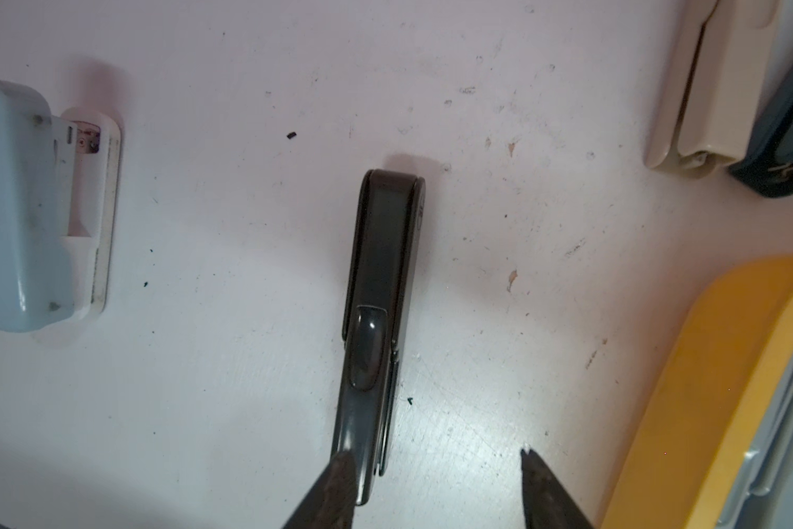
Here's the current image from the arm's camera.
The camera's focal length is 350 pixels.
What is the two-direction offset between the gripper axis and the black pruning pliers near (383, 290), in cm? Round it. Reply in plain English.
The planar move that aligns the end effector with the black pruning pliers near (383, 290) is 2 cm left and 1 cm up.
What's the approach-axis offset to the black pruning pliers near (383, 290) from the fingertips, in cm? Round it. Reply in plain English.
Ignoring sideways offset, the black pruning pliers near (383, 290) is ahead of the fingertips along the gripper's pointing direction by 7 cm.
